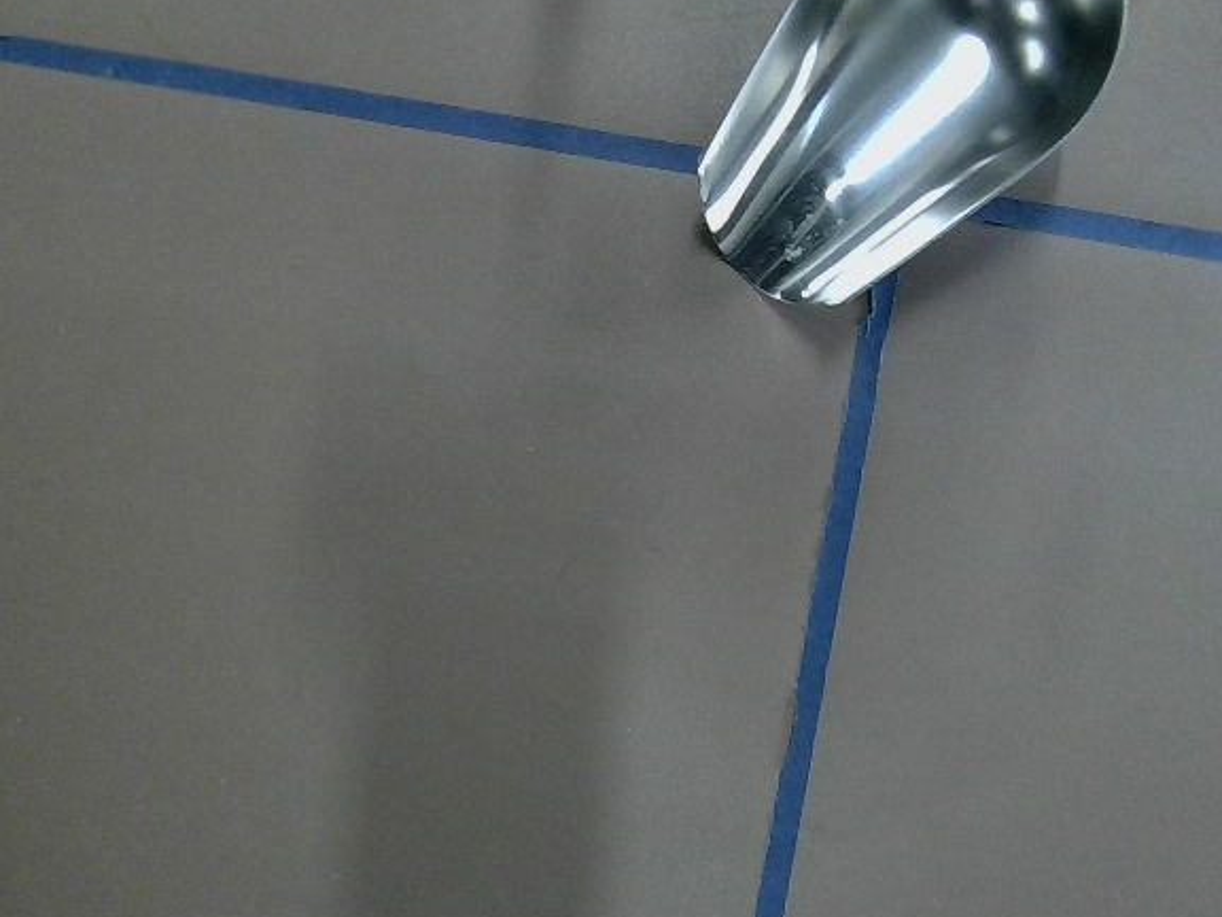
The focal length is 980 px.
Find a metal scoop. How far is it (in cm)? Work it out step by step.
Position in the image: (915, 98)
Edges: (778, 22), (1026, 174)
Size in the image = sqrt((1026 - 778)^2 + (174 - 22)^2) = 291 px
Physical size ≈ 9.5 cm
Distance = focal length * physical size / size in the image = 980 * 9.5 / 291 = 32.0 cm
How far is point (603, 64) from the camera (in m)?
0.35
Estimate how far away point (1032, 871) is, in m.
0.35
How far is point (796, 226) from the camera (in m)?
0.33
